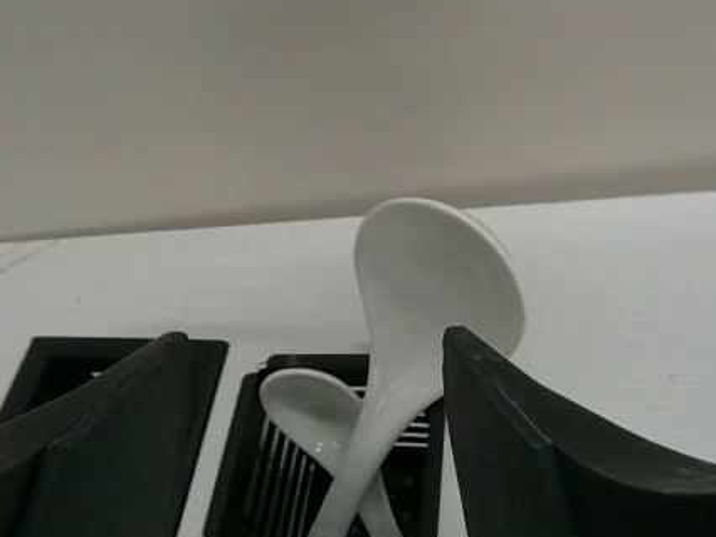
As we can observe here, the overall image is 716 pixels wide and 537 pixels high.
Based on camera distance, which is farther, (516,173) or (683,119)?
(516,173)

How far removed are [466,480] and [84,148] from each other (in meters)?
0.42

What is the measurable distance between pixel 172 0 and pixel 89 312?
0.25 m

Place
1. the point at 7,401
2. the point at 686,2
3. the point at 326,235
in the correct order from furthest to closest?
the point at 326,235 → the point at 686,2 → the point at 7,401

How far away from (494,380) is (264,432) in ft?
0.60

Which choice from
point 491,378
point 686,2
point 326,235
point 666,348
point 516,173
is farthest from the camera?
point 326,235

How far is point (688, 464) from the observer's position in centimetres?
7.5

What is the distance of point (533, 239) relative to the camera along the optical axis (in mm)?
440

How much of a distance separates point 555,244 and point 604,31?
137mm

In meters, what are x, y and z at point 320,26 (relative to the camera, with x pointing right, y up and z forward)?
(-0.021, 0.134, 0.364)

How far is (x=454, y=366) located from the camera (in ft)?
0.44

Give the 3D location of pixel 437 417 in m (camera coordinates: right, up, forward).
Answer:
(0.029, -0.055, 0.247)

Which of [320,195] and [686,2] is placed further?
[320,195]

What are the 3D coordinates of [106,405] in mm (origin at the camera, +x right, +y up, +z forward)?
(-38, -20, 98)

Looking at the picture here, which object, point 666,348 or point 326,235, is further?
point 326,235

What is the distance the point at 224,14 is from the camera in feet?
1.19

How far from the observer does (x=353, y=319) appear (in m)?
0.44

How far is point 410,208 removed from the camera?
0.681 feet

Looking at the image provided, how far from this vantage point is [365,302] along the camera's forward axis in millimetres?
245

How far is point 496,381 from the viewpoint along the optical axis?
0.11 metres

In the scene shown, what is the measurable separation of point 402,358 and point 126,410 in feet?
0.51

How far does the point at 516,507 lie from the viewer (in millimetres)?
88

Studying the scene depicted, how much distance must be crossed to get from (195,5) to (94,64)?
0.08 meters
